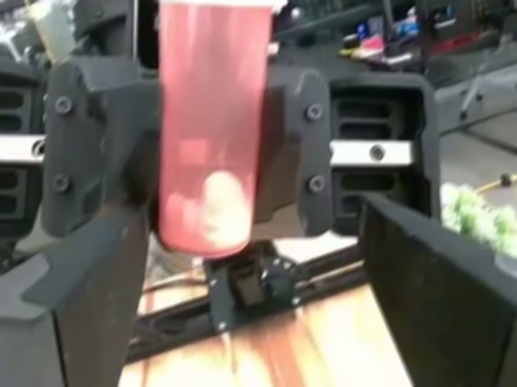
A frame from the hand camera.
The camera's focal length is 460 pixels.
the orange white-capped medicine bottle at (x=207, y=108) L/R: Left.
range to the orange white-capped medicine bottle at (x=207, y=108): 99 millimetres.
